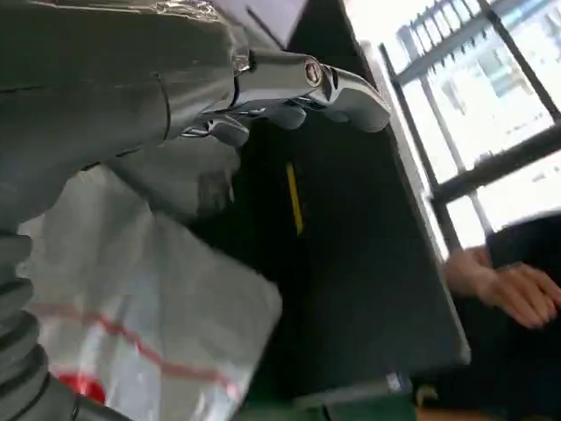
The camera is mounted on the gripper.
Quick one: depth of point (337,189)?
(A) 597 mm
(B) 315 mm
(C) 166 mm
B
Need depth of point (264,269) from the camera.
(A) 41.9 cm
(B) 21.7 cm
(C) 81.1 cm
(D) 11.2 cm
A
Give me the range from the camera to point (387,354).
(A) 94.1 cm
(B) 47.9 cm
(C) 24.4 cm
C
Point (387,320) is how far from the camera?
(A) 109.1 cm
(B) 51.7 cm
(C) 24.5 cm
C
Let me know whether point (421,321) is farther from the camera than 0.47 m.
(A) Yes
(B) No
B
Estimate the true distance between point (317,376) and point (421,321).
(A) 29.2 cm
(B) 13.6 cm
B
